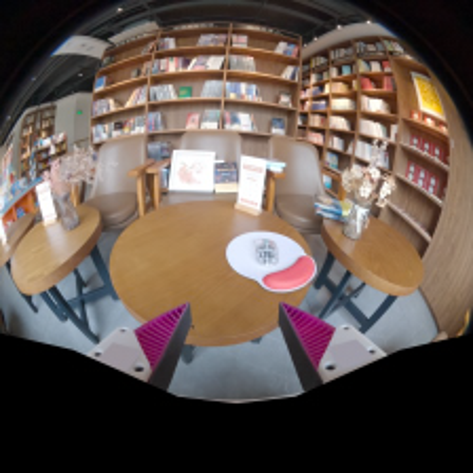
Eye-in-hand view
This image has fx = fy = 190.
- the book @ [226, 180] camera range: 118.2cm.
